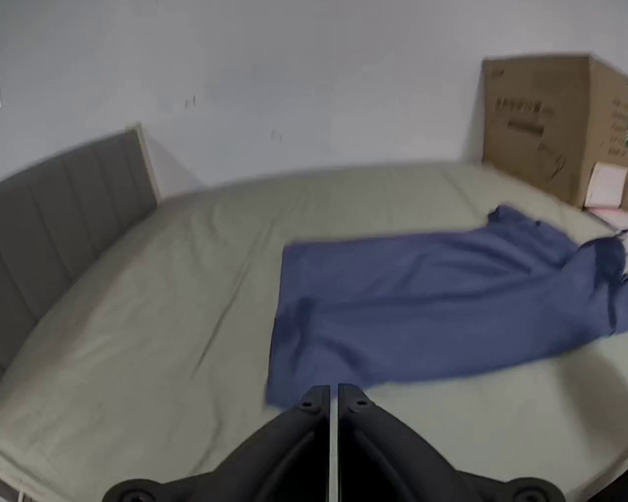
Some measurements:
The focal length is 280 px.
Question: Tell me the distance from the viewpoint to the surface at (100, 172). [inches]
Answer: The camera's distance to the surface at (100, 172) comes out to 30.0 inches.

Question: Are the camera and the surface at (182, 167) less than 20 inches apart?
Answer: no

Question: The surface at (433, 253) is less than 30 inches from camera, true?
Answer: yes

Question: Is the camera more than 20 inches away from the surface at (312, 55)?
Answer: yes

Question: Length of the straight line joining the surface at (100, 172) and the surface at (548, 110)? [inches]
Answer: The estimated distance from the surface at (548, 110) to the surface at (100, 172) is 59.1 inches.

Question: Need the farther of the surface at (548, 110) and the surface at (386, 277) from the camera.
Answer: Of the two, the surface at (548, 110) and the surface at (386, 277), the farther is the surface at (548, 110).

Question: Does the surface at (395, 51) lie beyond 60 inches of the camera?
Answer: no

